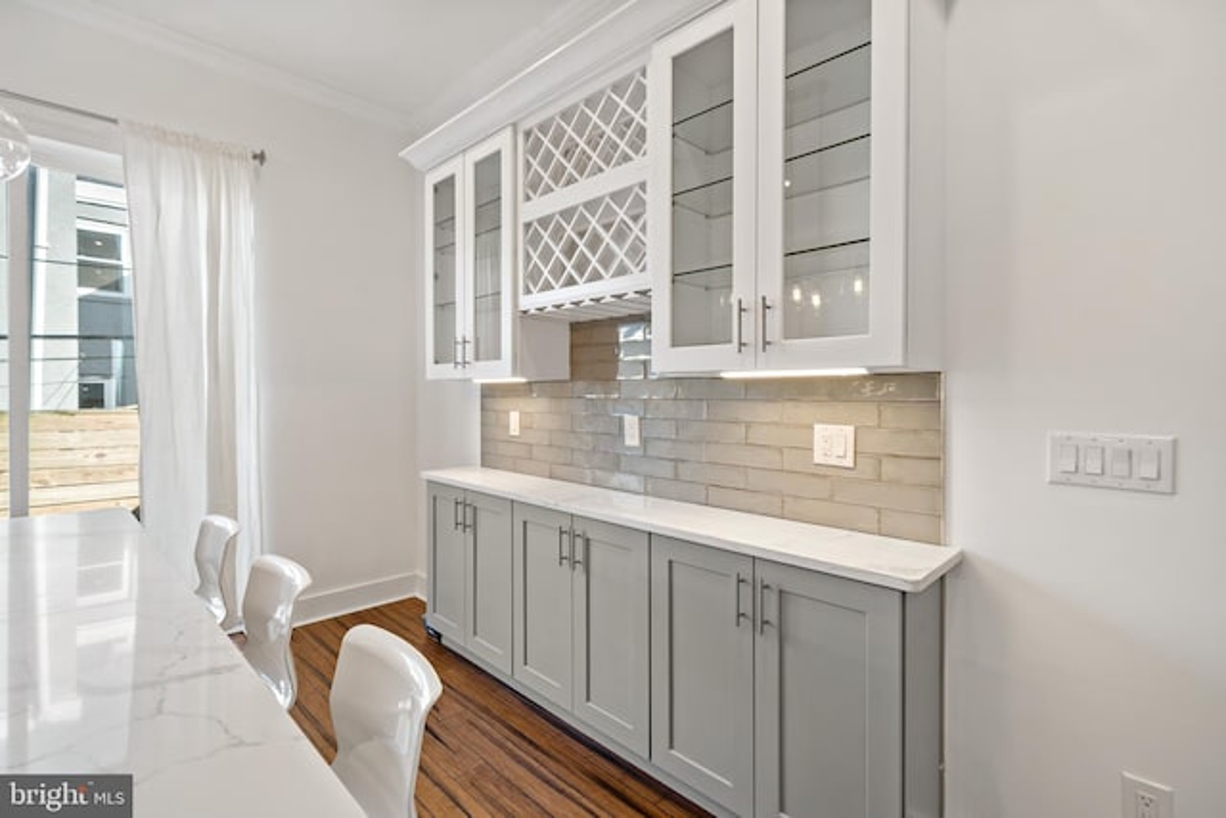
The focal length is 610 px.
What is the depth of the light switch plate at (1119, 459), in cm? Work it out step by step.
Edge pixels: (1047, 460), (1174, 466)
True size ≈ 29.5 cm
Size in the image = √((1174 - 1047)² + (466 - 460)²) = 127 px
Depth = focal length × true size / size in the image = 610 × 29.5 / 127 = 141.7 cm
